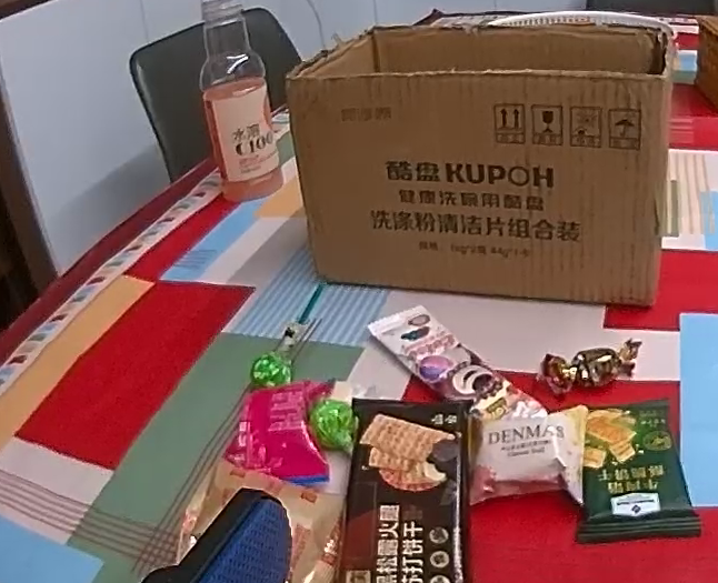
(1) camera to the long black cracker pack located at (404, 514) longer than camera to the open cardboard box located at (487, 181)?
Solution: no
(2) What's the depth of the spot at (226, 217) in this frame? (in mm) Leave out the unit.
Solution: 636
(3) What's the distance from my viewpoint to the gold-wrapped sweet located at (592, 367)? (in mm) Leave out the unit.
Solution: 347
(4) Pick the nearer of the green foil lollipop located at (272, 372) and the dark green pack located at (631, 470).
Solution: dark green pack
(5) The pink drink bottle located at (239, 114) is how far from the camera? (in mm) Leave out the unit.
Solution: 620
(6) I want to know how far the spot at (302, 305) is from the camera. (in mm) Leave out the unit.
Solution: 478
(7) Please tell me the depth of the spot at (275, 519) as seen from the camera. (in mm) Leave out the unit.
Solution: 112
